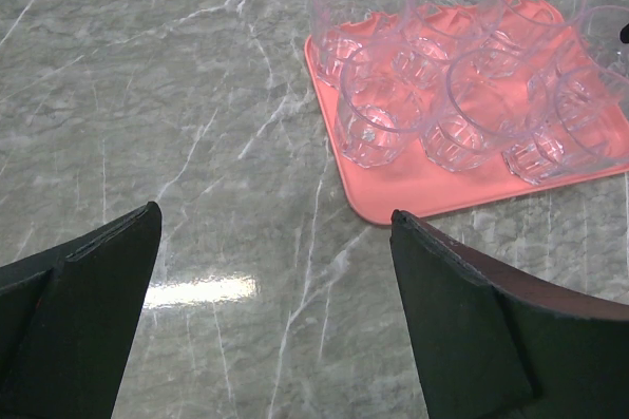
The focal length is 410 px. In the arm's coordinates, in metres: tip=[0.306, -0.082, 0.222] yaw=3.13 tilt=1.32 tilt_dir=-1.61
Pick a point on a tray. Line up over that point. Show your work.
Tray: at (411, 184)
Where the gripper would land: (262, 298)
Error right in the image ≈ 0.133 m
Error up in the image ≈ 0.105 m
Image right, in the arm's axes = (cos(yaw), sin(yaw)) = (cos(3.13), sin(3.13)) = (-1.000, 0.012)
Image up, in the arm's axes = (-sin(yaw), cos(yaw)) = (-0.012, -1.000)
Move = error right × image right + error up × image up = 0.133 × (-1.000, 0.012) + 0.105 × (-0.012, -1.000) = (-0.134, -0.103) m
New position = tip + move = (0.306, -0.082) + (-0.134, -0.103) = (0.172, -0.185) m
Distance to move = √((-0.134)² + (-0.103)²) = 0.169 m
Already lined up (within 0.02 m)? 0.169 ≥ 0.02, so no
